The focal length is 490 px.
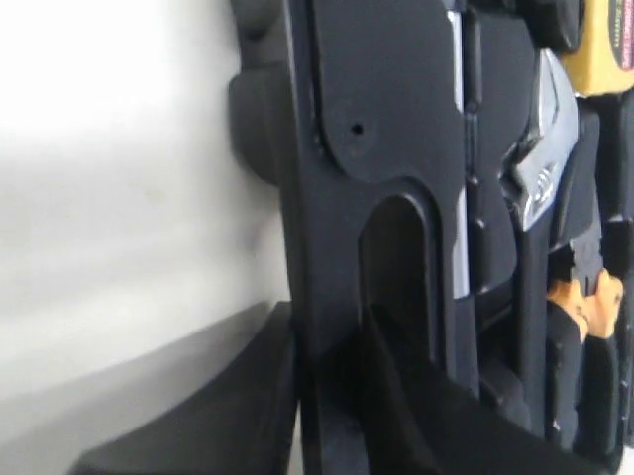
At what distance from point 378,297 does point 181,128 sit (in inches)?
2.44

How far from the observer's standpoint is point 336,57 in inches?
3.46

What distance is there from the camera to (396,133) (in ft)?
0.326

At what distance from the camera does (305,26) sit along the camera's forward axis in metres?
0.086

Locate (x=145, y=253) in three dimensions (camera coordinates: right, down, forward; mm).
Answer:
(-36, 8, 102)

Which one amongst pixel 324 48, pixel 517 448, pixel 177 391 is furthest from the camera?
pixel 177 391

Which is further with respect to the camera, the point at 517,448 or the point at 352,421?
the point at 352,421

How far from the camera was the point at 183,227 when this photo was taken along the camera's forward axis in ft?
0.352

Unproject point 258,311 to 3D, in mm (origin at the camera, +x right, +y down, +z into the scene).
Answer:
(-15, 24, 123)

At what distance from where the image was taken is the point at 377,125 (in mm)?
96

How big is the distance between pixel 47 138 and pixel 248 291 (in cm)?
5.5

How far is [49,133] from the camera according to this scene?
3.49 inches

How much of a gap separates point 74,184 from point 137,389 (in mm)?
45

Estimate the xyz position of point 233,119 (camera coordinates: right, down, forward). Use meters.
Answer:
(-0.019, -0.023, 0.113)

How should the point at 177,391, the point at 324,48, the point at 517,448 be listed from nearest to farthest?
the point at 517,448, the point at 324,48, the point at 177,391

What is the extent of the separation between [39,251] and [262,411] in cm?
5.1

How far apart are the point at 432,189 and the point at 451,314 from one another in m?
0.032

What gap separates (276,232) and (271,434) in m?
0.065

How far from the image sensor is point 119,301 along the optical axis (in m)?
0.100

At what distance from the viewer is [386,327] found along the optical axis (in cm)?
10.2

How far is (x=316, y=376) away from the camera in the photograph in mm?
95

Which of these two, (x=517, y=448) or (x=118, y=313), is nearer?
(x=517, y=448)
